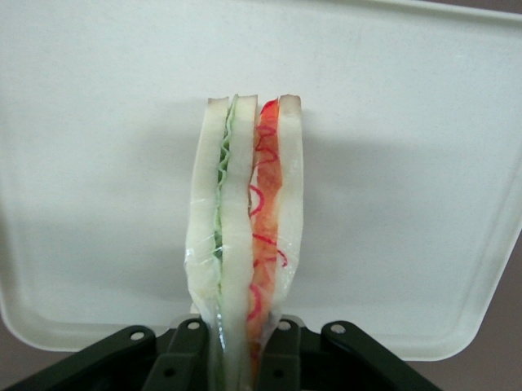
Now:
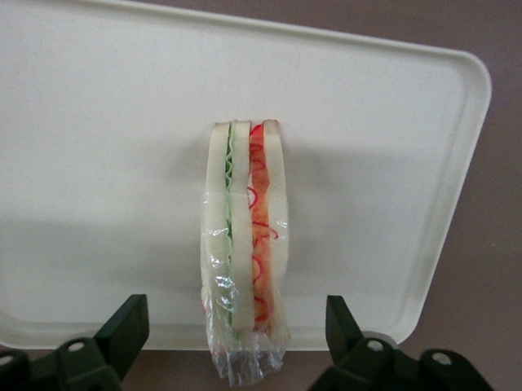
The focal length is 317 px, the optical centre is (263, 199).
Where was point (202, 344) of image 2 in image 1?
hidden
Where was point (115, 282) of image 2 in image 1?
[149, 282]
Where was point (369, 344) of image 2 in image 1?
on the gripper
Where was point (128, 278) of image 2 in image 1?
[163, 278]
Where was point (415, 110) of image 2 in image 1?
[491, 92]
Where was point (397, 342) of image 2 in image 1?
[452, 353]
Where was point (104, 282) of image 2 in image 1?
[137, 282]
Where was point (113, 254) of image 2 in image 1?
[148, 252]
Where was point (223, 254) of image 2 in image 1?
moved
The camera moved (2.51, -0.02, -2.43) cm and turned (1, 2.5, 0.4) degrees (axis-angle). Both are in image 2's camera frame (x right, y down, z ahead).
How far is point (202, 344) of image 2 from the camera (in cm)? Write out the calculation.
Same point in image 1: hidden, so can't triangulate
Depth by eye ≈ 28.8 cm
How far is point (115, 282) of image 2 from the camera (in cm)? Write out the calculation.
Same point in image 1: (149, 282)
Lens distortion: small
Corrected for the turn = (149, 282) rotated by (-1, -2.5, -0.4) degrees = (133, 290)
Disparity in x = 133 - 115 = 18 px
Pixels from centre = 133 - 263 = -130 px
Depth = (focal length × move right - pixels from centre × move ahead) / disparity = (317 × 2.51 - (-130) × (-2.43)) / 18 = (795.67 - 315.9) / 18 = 479.77 / 18 = 26.7 cm
